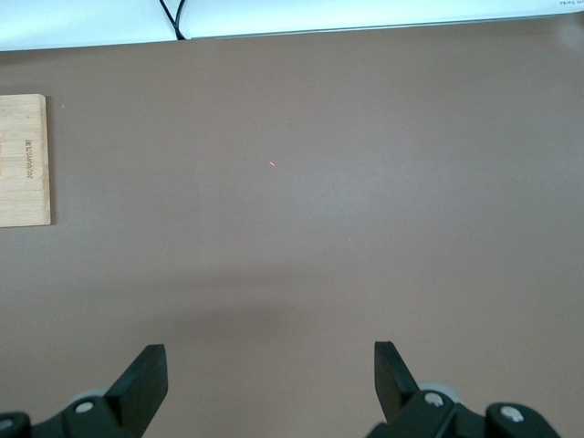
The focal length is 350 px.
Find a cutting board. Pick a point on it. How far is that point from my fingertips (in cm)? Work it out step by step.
Where the fingertips would meet: at (270, 349), depth ≈ 16.4 cm
Cutting board: at (25, 198), depth ≈ 63.0 cm
Ahead = object depth − fingertip depth = 63.0 − 16.4 = 46.6 cm
Right of the fingertips ≈ -47.4 cm
Down from the fingertips ≈ -9.9 cm
Straight-line distance = √(ahead² + right² + down²) = √(46.6² + (-47.4)² + (-9.9)²) = 67.2 cm
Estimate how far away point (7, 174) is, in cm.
63.1
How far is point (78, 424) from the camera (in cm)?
9.6
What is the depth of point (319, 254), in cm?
63.9
